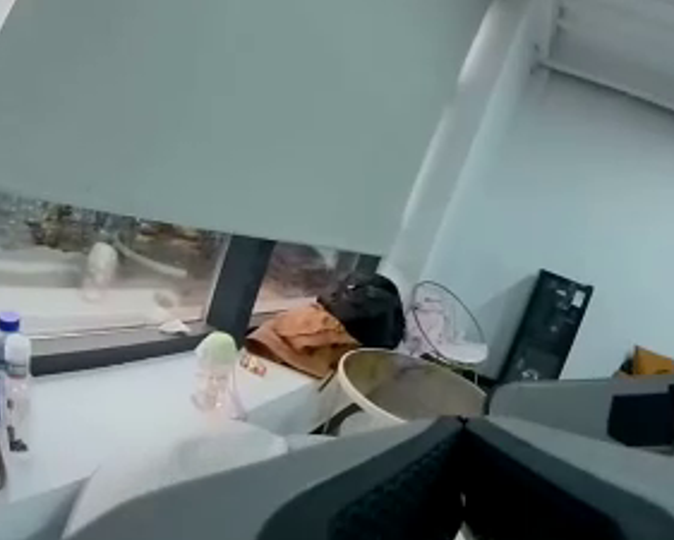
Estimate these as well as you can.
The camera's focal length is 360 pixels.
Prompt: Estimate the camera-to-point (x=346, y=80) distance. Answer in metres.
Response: 1.08

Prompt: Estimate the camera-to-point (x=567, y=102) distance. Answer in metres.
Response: 2.39

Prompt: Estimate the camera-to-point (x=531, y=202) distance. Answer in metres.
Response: 2.54

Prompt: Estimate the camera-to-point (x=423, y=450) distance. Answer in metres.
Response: 0.09

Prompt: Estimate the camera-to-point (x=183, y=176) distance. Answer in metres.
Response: 0.80

